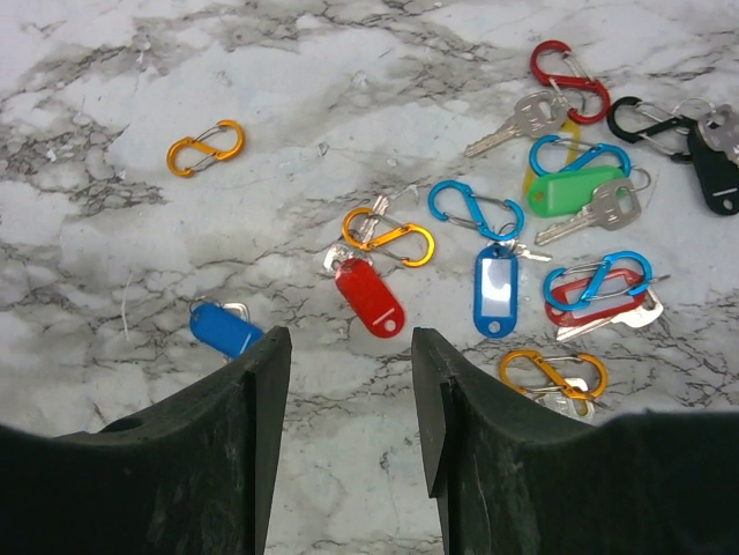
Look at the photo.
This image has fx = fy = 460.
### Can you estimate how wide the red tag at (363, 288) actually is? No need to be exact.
22 mm

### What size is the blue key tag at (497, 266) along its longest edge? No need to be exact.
48 mm

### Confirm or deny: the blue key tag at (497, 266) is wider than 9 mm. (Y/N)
Y

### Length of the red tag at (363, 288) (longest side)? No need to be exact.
48 mm

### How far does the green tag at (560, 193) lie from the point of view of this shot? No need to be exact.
228 mm

